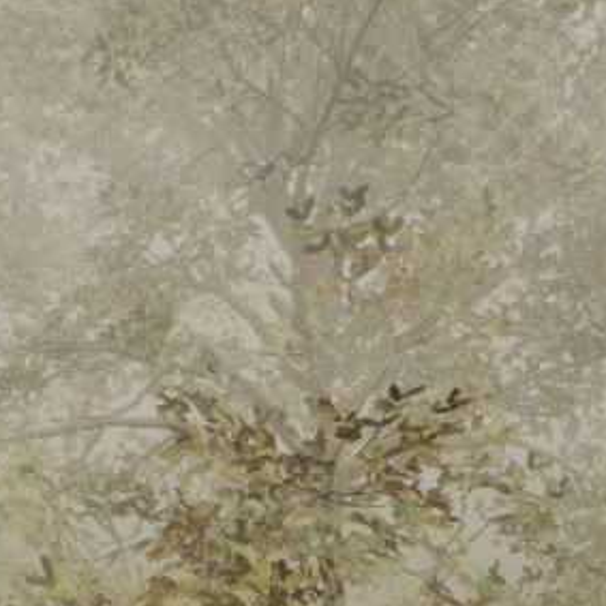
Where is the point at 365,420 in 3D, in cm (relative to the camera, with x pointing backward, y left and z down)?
(-303, -26, 53)

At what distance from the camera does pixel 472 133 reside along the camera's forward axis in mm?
7432

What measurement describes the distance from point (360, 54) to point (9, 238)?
5870 millimetres

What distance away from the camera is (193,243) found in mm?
7968

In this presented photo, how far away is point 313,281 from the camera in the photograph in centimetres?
853

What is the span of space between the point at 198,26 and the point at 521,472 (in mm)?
4213

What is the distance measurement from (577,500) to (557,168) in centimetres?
481

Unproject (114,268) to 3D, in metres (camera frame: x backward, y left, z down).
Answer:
(-7.88, 2.22, -0.37)

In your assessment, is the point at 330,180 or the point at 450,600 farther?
the point at 330,180

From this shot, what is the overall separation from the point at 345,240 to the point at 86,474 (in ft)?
16.2

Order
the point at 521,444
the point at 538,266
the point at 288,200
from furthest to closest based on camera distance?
the point at 521,444 > the point at 288,200 > the point at 538,266

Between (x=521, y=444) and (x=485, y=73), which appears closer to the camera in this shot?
(x=485, y=73)

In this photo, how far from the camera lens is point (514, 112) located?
775 centimetres

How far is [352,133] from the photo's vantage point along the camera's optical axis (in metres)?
8.33

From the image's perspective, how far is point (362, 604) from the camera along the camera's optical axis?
1856 cm

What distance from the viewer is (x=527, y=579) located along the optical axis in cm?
600

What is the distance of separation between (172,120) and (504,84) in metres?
5.33

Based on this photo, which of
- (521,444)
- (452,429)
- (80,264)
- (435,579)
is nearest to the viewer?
(452,429)

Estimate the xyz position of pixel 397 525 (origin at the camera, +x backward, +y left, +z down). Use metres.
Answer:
(-5.19, -0.70, 1.72)

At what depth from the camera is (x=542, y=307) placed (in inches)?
310

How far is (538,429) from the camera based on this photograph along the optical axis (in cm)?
926

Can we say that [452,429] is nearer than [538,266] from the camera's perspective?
Yes

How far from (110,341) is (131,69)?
2264 mm
